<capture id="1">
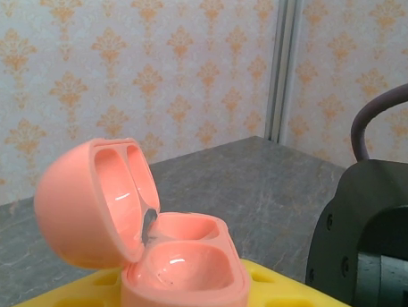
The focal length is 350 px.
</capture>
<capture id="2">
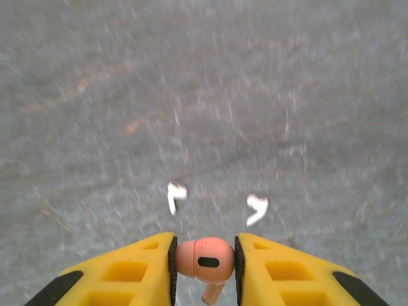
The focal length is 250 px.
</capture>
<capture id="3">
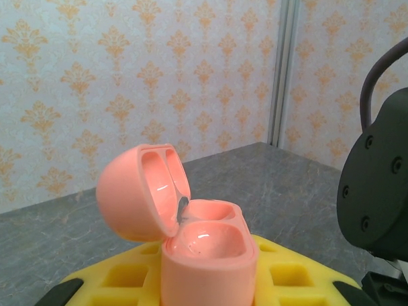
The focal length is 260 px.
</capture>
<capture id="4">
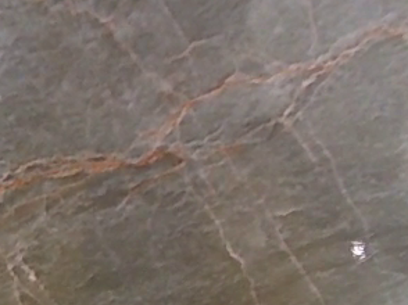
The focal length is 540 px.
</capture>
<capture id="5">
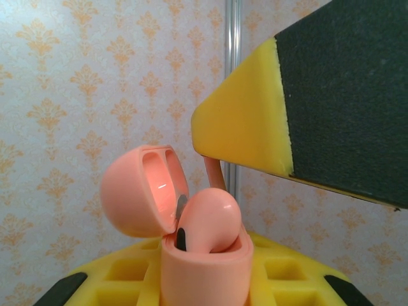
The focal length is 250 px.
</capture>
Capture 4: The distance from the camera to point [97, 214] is 7.8cm.
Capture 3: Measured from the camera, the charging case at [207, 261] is 5.1cm away.
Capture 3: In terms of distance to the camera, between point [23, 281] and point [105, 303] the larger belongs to point [23, 281].
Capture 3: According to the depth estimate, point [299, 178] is 60.6cm from the camera.
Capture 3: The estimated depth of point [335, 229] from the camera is 43.8cm.
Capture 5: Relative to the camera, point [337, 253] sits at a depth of 61.7cm.
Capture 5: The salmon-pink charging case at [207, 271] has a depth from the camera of 4.8cm.
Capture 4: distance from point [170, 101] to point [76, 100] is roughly 1.3cm
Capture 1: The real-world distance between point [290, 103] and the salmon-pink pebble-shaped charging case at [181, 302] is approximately 82.4cm.
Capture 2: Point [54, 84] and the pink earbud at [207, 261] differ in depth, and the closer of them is the pink earbud at [207, 261].
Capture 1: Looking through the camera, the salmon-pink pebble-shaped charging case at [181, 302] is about 5.1cm away.
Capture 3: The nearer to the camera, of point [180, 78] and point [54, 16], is point [54, 16].
